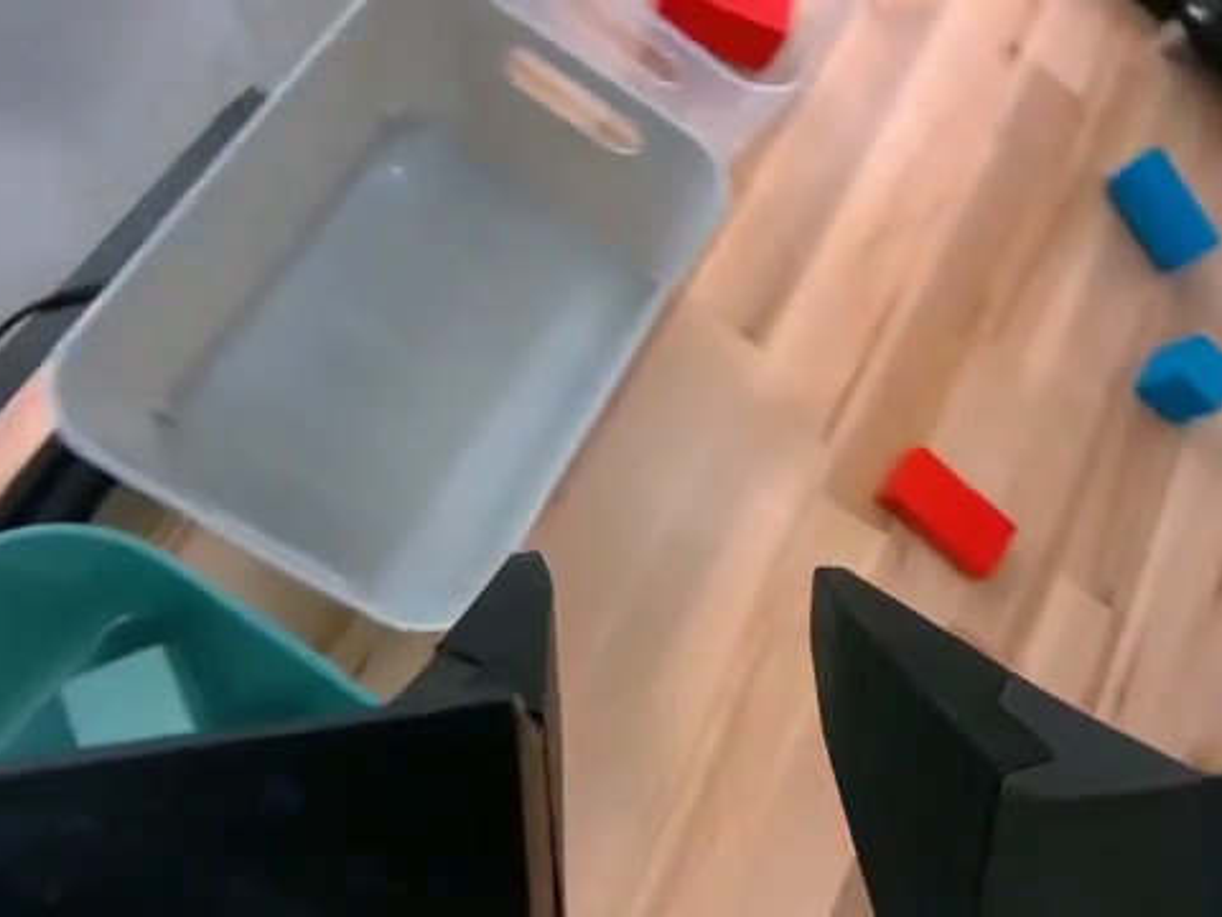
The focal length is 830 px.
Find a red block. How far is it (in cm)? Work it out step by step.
Pixel: (930, 497)
Edge pixels: (894, 469), (1001, 556)
Size in the image = sqrt((1001 - 894)^2 + (556 - 469)^2) = 138 px
Physical size: about 6.3 cm
Distance from the camera = focal length * physical size / size in the image = 830 * 6.3 / 138 = 37.9 cm
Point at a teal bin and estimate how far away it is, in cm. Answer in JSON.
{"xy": [57, 602], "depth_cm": 25.0}
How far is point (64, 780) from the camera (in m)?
0.036
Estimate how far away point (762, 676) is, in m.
0.341
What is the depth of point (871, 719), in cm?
8.2
